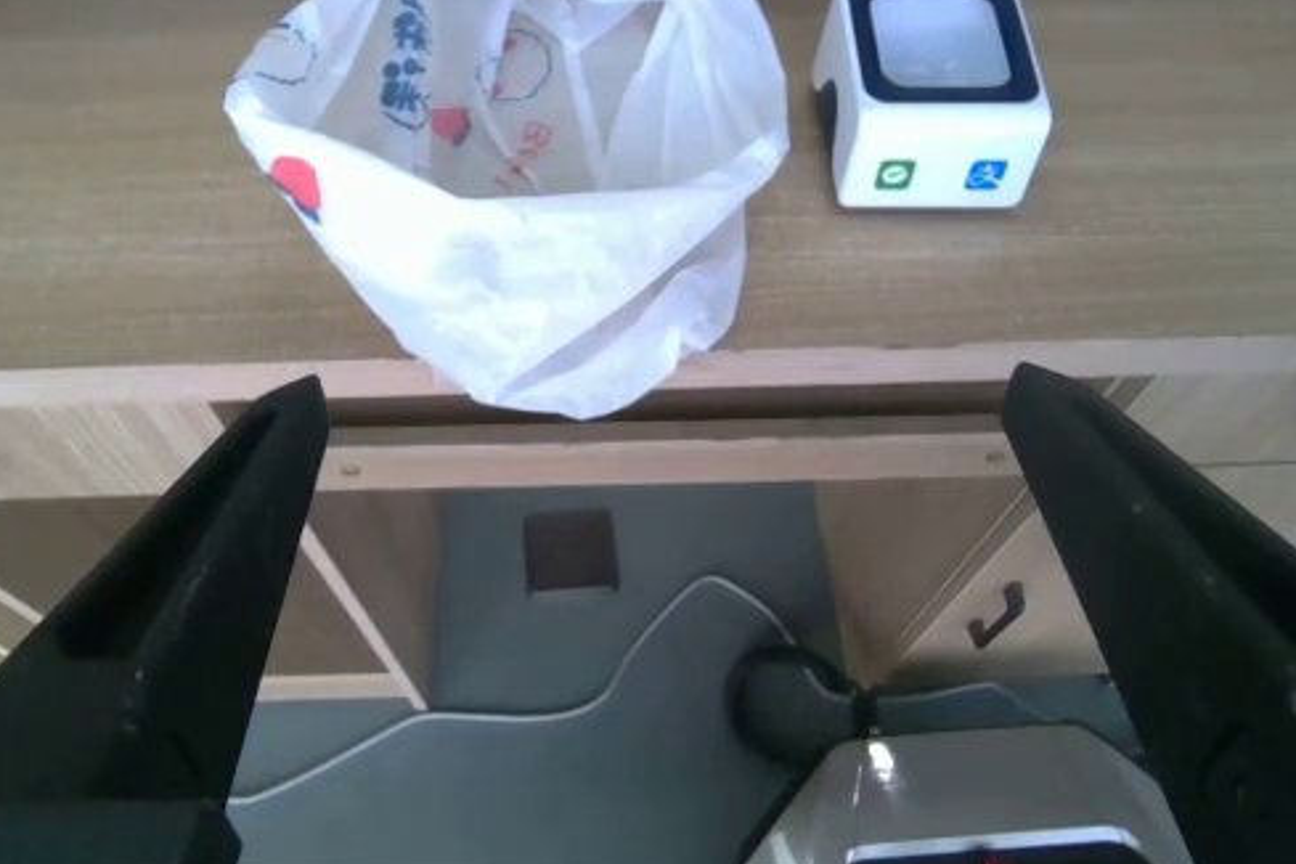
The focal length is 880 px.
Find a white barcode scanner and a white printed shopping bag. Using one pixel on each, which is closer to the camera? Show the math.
White barcode scanner: pixel (934, 91), depth ≈ 41.9 cm
White printed shopping bag: pixel (515, 170), depth ≈ 47.2 cm
Depths: 41.9 < 47.2
Answer: white barcode scanner
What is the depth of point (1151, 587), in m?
0.095
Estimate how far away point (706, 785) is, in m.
0.988
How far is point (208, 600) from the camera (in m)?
0.091
